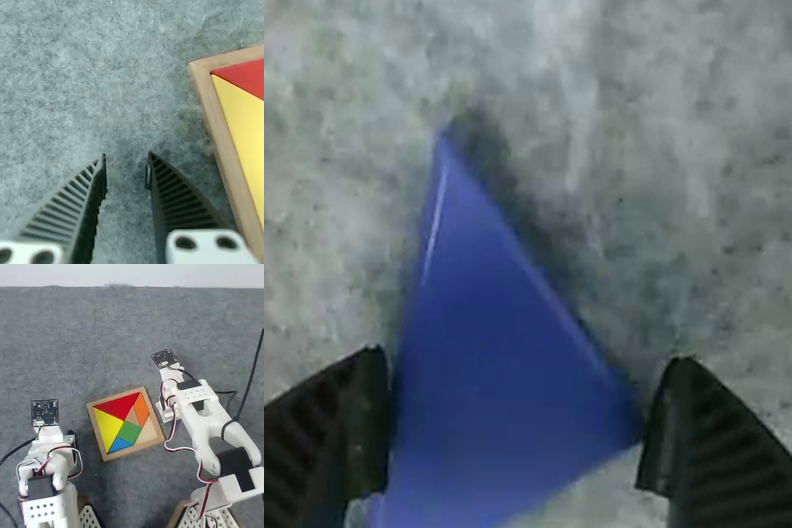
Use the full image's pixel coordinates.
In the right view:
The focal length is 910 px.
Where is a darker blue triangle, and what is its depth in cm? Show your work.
Location: (493, 389)
Opposite edges: (395, 370), (639, 418)
Size in the image = sqrt((639 - 395)^2 + (418 - 370)^2) = 249 px
Real size ≈ 3.2 cm
Distance from the camera = focal length * real size / size in the image = 910 * 3.2 / 249 = 11.7 cm
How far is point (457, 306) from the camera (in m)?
0.112
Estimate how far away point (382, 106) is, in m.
0.114
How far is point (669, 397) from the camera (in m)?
0.112
